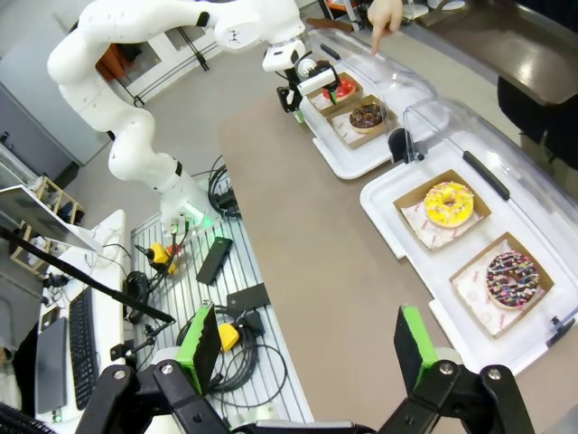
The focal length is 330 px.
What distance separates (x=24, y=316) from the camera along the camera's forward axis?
199.0 cm

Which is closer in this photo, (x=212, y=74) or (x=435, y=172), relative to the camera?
(x=435, y=172)

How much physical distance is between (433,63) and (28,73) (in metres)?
4.487

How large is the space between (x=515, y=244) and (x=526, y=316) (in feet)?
0.412

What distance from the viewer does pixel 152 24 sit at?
21.52 inches

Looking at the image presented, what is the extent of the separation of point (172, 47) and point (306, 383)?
4.316 m

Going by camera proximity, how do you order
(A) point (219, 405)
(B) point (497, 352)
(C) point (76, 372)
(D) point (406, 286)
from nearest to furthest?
(B) point (497, 352) < (D) point (406, 286) < (A) point (219, 405) < (C) point (76, 372)

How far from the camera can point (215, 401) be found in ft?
2.315

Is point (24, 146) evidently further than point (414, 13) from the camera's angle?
Yes

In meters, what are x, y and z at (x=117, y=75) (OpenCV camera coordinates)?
(-2.210, -1.906, 3.516)

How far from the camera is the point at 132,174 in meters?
0.849

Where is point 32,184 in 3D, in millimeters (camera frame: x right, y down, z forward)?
(-2721, -413, 2702)

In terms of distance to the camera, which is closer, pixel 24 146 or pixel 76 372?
pixel 76 372

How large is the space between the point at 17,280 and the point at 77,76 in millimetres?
2560

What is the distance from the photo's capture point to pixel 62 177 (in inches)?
157.31

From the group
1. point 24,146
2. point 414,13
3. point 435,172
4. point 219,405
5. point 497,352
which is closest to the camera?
point 497,352

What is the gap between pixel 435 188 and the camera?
0.584 metres

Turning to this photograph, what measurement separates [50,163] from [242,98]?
3.155 metres

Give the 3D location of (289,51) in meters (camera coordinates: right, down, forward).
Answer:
(-0.001, -0.342, 0.590)

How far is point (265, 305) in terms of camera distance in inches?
31.46

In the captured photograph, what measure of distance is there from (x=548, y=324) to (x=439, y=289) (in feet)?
0.667

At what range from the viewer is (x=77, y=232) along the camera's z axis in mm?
901

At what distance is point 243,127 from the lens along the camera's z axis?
1011mm
